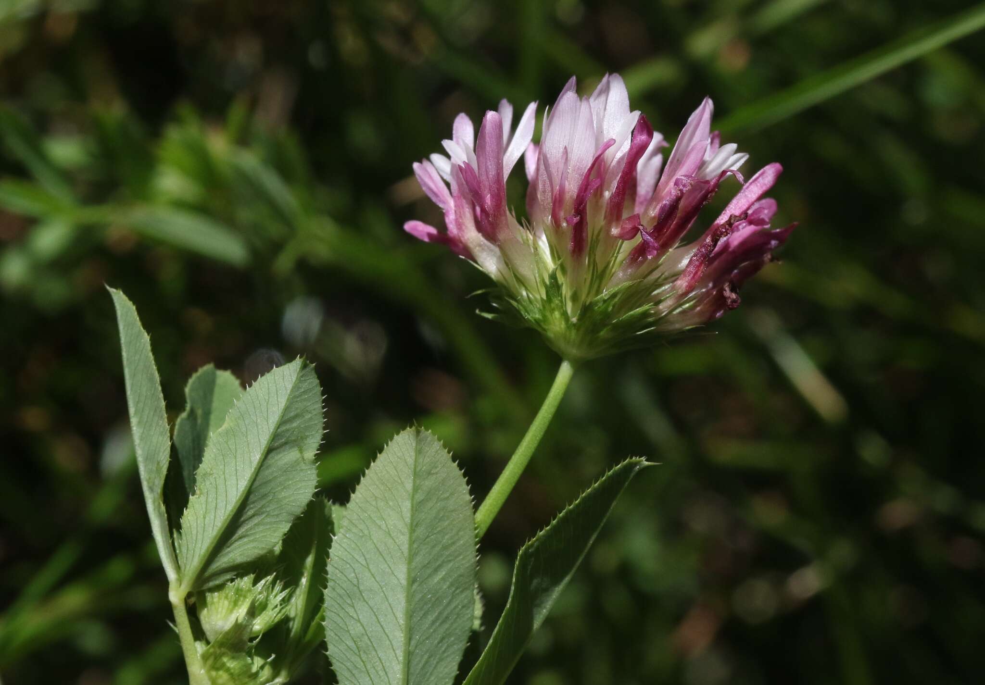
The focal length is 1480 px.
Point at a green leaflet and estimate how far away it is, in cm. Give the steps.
Pixel: (146, 422)
Edge pixels: (118, 291), (171, 579)
Size in pixels = √((171 − 118)² + (579 − 291)²) = 293 px
Actual size ≈ 2.0 cm
Distance from the camera = focal length × actual size ÷ size in pixels = 1480 × 2.0 ÷ 293 = 10.1 cm
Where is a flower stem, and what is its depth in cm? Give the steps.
Pixel: (523, 451)
Edge pixels: (476, 535), (570, 362)
Size in pixels = √((570 − 476)² + (535 − 362)²) = 197 px
Actual size ≈ 1.3 cm
Distance from the camera = focal length × actual size ÷ size in pixels = 1480 × 1.3 ÷ 197 = 9.8 cm
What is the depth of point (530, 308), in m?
0.11
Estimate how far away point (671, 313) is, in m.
0.11
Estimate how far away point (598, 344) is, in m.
0.11
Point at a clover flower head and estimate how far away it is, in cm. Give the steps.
Pixel: (602, 218)
Edge pixels: (422, 186), (779, 245)
Size in pixels = √((779 − 422)² + (245 − 186)²) = 362 px
Actual size ≈ 2.7 cm
Distance from the camera = focal length × actual size ÷ size in pixels = 1480 × 2.7 ÷ 362 = 11.0 cm
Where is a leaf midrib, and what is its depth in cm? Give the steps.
Pixel: (243, 491)
Edge pixels: (186, 593), (302, 363)
Size in pixels = √((302 − 186)² + (593 − 363)²) = 258 px
Actual size ≈ 1.7 cm
Distance from the camera = focal length × actual size ÷ size in pixels = 1480 × 1.7 ÷ 258 = 9.8 cm
